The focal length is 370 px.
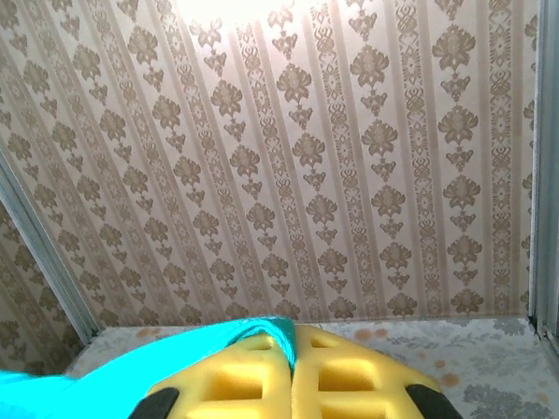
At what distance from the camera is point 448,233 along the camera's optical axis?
0.753 m

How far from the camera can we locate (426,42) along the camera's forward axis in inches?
24.04

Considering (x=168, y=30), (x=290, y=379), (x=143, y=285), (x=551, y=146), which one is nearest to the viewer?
(x=290, y=379)

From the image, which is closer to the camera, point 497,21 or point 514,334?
point 497,21

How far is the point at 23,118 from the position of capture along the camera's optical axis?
33.89 inches

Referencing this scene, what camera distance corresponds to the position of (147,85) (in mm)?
756

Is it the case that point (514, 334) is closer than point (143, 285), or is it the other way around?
point (514, 334)

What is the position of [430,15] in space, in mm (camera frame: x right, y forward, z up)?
(251, 593, 323)

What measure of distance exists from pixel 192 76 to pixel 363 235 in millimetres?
488

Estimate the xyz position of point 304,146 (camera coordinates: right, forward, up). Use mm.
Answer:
(51, 741, 127)

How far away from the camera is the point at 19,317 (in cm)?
94.5

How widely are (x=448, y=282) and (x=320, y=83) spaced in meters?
0.513

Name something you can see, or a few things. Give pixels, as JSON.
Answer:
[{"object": "cloth", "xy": [124, 383]}]

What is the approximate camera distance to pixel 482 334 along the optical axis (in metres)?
0.747

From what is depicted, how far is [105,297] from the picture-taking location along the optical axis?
1.073 meters

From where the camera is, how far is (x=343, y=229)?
804 millimetres

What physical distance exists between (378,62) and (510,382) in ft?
2.029

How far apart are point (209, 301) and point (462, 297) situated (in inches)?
24.61
